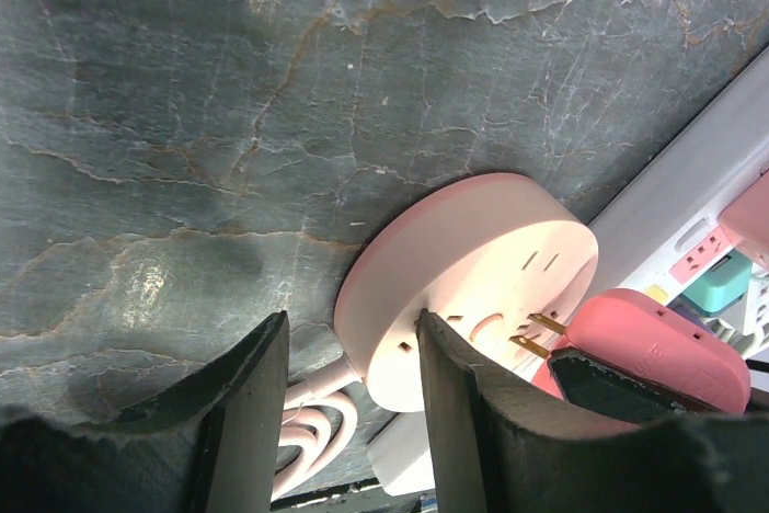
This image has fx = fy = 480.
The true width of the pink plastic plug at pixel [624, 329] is 2.4 cm.
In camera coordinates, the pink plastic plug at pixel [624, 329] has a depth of 16.2 cm.
